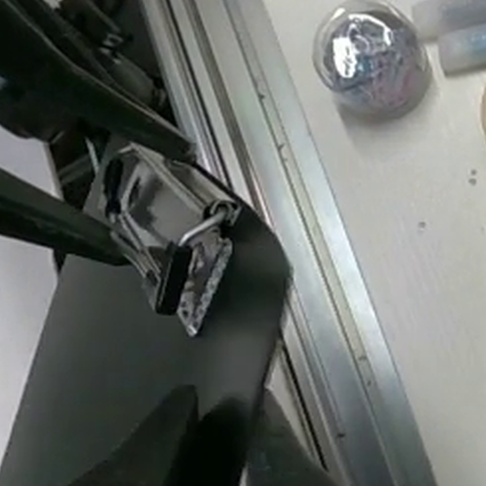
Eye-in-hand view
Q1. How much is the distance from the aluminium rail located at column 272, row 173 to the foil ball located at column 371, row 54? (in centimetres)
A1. 10.5

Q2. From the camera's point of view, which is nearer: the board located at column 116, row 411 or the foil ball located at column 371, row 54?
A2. board

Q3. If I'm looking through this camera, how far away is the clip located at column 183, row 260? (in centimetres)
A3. 16.5

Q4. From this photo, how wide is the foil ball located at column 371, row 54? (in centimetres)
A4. 5.9

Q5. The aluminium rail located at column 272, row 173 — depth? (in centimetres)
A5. 52.2

